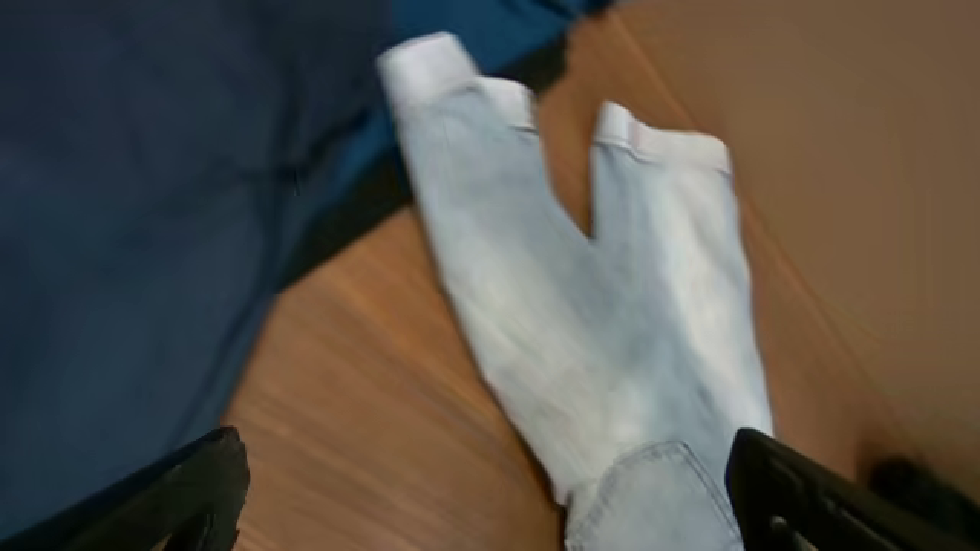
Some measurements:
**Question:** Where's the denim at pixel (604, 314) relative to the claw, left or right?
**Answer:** right

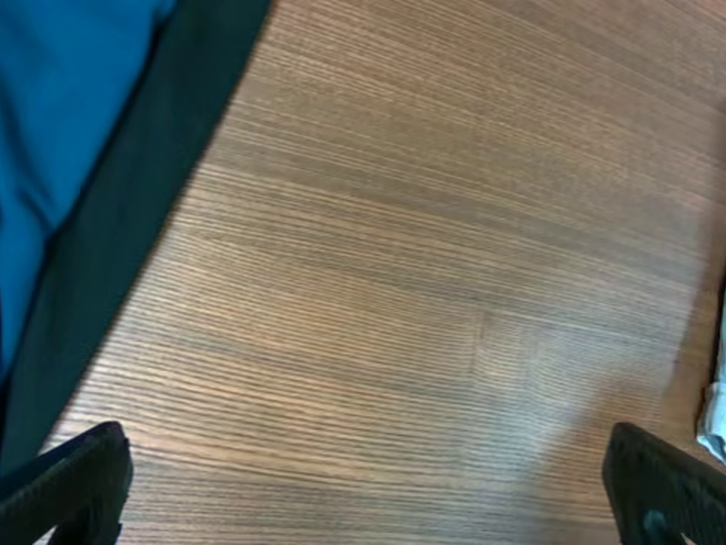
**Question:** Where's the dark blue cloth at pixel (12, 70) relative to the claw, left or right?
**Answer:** left

